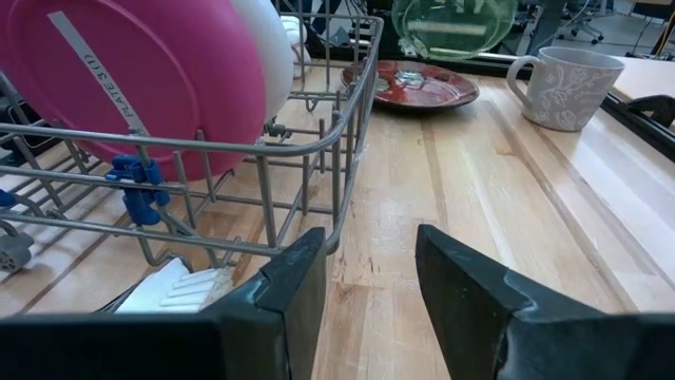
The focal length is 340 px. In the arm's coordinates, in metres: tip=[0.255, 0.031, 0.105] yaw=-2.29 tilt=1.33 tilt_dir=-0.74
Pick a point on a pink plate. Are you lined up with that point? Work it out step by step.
Pink plate: pixel (120, 64)
Spot straight below the gripper: below the image
Error right in the image ≈ -0.140 m
Error up in the image ≈ 0.127 m
Image right, in the arm's axes = (cos(yaw), sin(yaw)) = (cos(-2.29), sin(-2.29)) = (-0.659, -0.752)
Image up, in the arm's axes = (-sin(yaw), cos(yaw)) = (0.752, -0.659)
Move = error right × image right + error up × image up = -0.140 × (-0.659, -0.752) + 0.127 × (0.752, -0.659) = (0.188, 0.022) m
Target = tip + move = (0.255, 0.031) + (0.188, 0.022) = (0.443, 0.053) m
Distance to move = √(0.188² + 0.022²) = 0.189 m
Lined up (within 0.02 m)? 0.189 ≥ 0.02, so no
